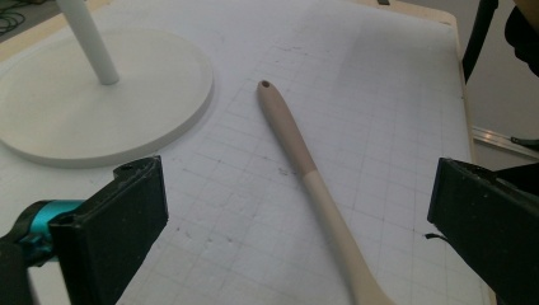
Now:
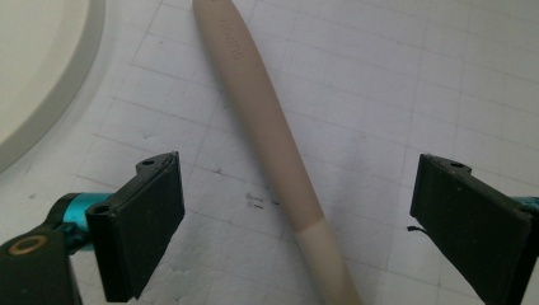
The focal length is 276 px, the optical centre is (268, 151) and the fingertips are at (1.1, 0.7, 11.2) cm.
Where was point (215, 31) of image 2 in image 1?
[268, 97]
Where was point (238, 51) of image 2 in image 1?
[279, 105]
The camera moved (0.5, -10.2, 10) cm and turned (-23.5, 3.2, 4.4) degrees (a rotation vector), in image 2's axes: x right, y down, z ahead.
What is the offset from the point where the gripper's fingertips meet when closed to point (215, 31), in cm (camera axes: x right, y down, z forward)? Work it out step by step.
Same point in image 1: (268, 97)
Lens distortion: small
With the camera's turn undone = (268, 97) rotated by (23.5, -3.2, -4.4) degrees = (241, -39)
Disparity in y = -39 - 31 = -70 px
Pixels from centre = -39 - 151 = -190 px
Depth = (focal length * move down - pixels from centre * move ahead) / disparity = (276 * (-10.2) - (-190) * 10) / (-70) = (-2815.2 - (-1900)) / (-70) = -915.2 / (-70) = 13.1 cm
Right of the camera = (x - centre x) * depth / focal length = (215 - 268) * 13.1 / 276 = -2.5 cm
Down from the camera = (y - centre y) * depth / focal length = (31 - 151) * 13.1 / 276 = -5.7 cm
From the fingertips = (right, down, depth) - fingertips = (-2.5, -5.7, 13.1) - (1.1, 0.7, 11.2) = (-3.6, -6.4, 1.9) cm
If I closed now, would that point be between the fingertips? no
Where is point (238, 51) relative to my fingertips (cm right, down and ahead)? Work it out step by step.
Same point in image 1: (279, 105)
Lens distortion: small
With the camera's turn undone = (279, 105) rotated by (23.5, -3.2, -4.4) degrees = (255, -28)
Disparity in y = -28 - 51 = -79 px
Pixels from centre = -28 - 151 = -179 px
Depth = (focal length * move down - pixels from centre * move ahead) / disparity = (276 * (-10.2) - (-179) * 10) / (-79) = (-2815.2 - (-1790)) / (-79) = -1025.2 / (-79) = 13.0 cm
Right of the camera = (x - centre x) * depth / focal length = (238 - 268) * 13.0 / 276 = -1.4 cm
Down from the camera = (y - centre y) * depth / focal length = (51 - 151) * 13.0 / 276 = -4.7 cm
From the fingertips = (right, down, depth) - fingertips = (-1.4, -4.7, 13.0) - (1.1, 0.7, 11.2) = (-2.5, -5.4, 1.8) cm
If I closed now, would that point be between the fingertips? no
